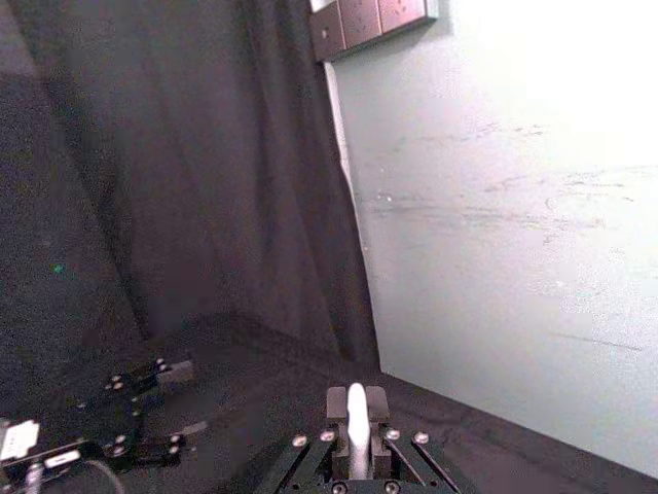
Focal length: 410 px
Q: Which is further into the scene, the spot at pixel <609, 205> or the spot at pixel <134, 253>? Answer in a sentence.
A: In this photo, of the spot at pixel <609, 205> and the spot at pixel <134, 253>, the more distant one is the spot at pixel <134, 253>.
Q: Need to know the nearer one: the spot at pixel <612, 382> or the spot at pixel <52, 469>. Answer in a sentence.
A: Of the spot at pixel <612, 382> and the spot at pixel <52, 469>, the lower depth value goes to the spot at pixel <52, 469>.
Q: How far off is the spot at pixel <161, 334> from the spot at pixel <609, 205>? No need to be exact. Answer in a sentence.
A: The spot at pixel <609, 205> and the spot at pixel <161, 334> are 812 mm apart.
Q: what is distance of the spot at pixel <161, 334> to the camera
No need to be exact. Answer in a sentence.
A: From the lens, the spot at pixel <161, 334> is about 820 mm away.
Q: Could you estimate how far the spot at pixel <132, 167> is from the camera? No need to be exact. Answer in a sentence.
A: The distance between the lens and the spot at pixel <132, 167> is 749 mm.
